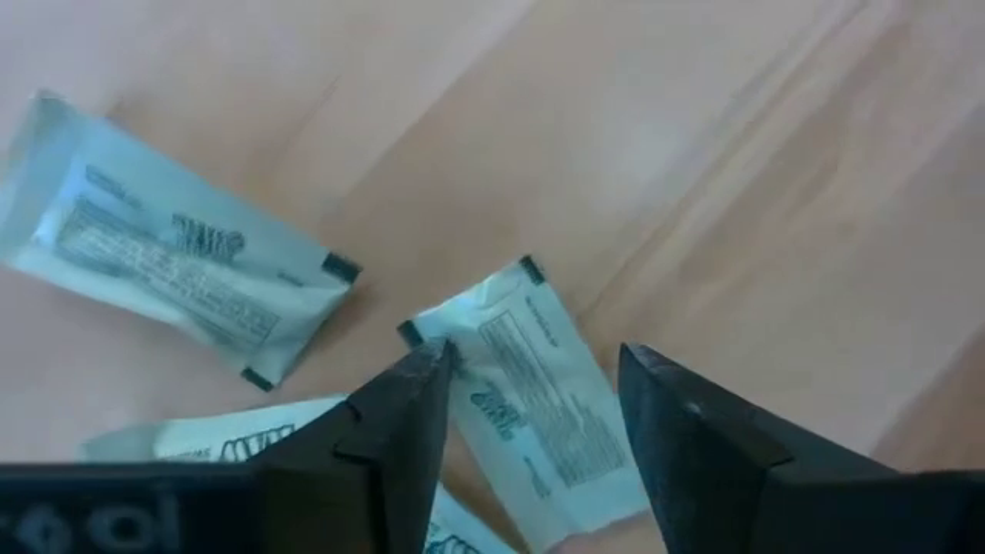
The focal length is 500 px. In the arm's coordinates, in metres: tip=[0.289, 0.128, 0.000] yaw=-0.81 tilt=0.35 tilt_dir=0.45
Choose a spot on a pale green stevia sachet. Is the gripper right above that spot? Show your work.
Pale green stevia sachet: at (531, 400)
Spot straight below the gripper: (541, 368)
Gap right in the image ≈ -0.003 m
Gap up in the image ≈ -0.007 m
Image right, in the arm's axes = (cos(yaw), sin(yaw)) = (cos(-0.81), sin(-0.81)) = (0.689, -0.724)
Image up, in the arm's axes = (-sin(yaw), cos(yaw)) = (0.724, 0.689)
Move = gap right × image right + gap up × image up = -0.003 × (0.689, -0.724) + (-0.007) × (0.724, 0.689) = (-0.007, -0.003) m
Target = tip + move = (0.289, 0.128) + (-0.007, -0.003) = (0.282, 0.125) m
Distance to move = √((-0.007)² + (-0.003)²) = 0.008 m
Lined up (within 0.02 m)? 0.008 < 0.02, so yes
